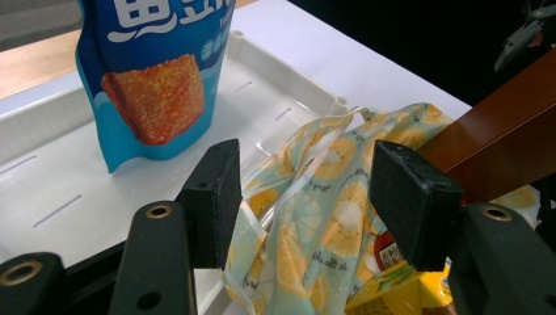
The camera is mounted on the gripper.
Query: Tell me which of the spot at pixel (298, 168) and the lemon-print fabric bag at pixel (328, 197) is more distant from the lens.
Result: the spot at pixel (298, 168)
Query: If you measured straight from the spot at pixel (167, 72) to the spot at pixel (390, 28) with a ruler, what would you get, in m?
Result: 0.640 metres
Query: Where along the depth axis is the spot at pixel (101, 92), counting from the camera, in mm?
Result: 183 millimetres
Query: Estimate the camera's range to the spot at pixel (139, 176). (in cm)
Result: 24.9 centimetres
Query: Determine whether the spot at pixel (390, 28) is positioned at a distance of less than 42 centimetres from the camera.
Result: no
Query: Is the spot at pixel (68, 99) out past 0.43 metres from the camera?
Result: no
